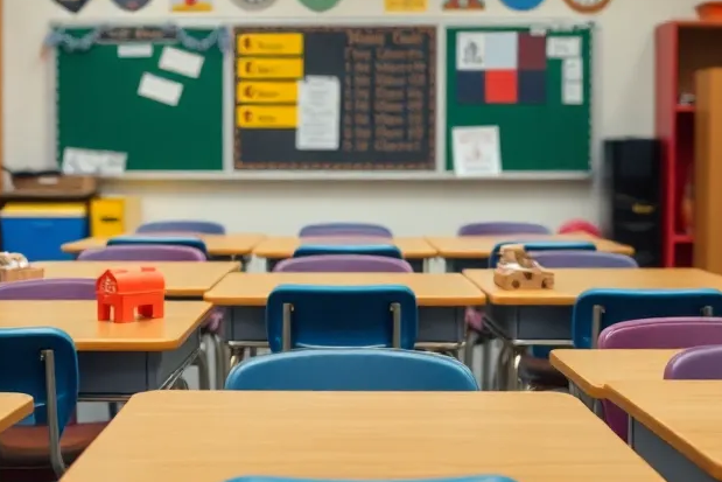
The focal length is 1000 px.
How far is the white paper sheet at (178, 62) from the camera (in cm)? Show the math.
Endpoints: (159, 56), (202, 68)
True size ≈ 29.1 cm
Apparent size = √((202 − 159)² + (68 − 56)²) = 45 px
Depth = focal length × true size ÷ apparent size = 1000 × 29.1 ÷ 45 = 646.7 cm
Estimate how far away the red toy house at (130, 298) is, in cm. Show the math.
Endpoints: (96, 294), (164, 294)
True size ≈ 17.6 cm
Apparent size = 164 − 96 = 68 px
Depth = focal length × true size ÷ apparent size = 1000 × 17.6 ÷ 68 = 258.8 cm
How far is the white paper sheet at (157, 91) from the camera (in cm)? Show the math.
Endpoints: (139, 82), (181, 96)
True size ≈ 29.5 cm
Apparent size = √((181 − 139)² + (96 − 82)²) = 44 px
Depth = focal length × true size ÷ apparent size = 1000 × 29.5 ÷ 44 = 670.5 cm
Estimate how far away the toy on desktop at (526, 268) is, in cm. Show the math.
Endpoints: (494, 275), (553, 275)
True size ≈ 18.7 cm
Apparent size = 553 − 494 = 59 px
Depth = focal length × true size ÷ apparent size = 1000 × 18.7 ÷ 59 = 316.9 cm
